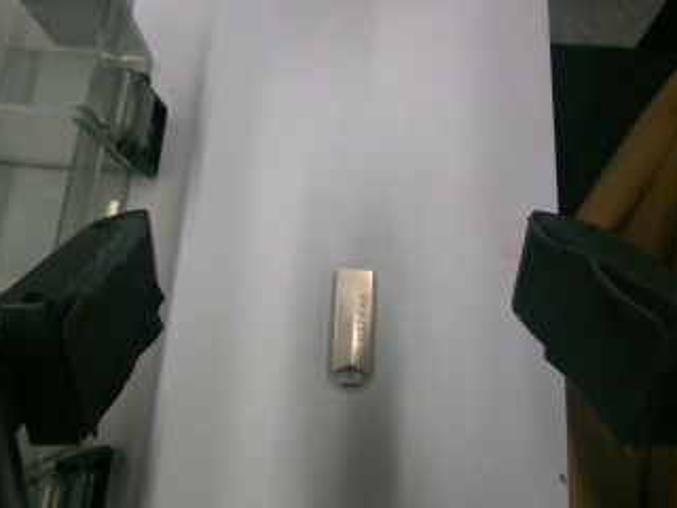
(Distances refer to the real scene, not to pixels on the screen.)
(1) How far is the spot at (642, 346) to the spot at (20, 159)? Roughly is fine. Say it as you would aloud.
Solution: One hundred eighty-seven millimetres.
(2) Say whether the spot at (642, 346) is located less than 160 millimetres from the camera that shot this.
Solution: Yes.
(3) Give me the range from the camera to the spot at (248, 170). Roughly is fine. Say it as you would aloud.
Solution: One hundred sixty-five millimetres.
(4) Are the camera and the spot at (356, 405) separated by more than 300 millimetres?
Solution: No.
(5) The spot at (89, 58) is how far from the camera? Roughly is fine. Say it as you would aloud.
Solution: One hundred sixty-nine millimetres.
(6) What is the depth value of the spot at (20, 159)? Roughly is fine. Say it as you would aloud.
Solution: One hundred fifty-six millimetres.
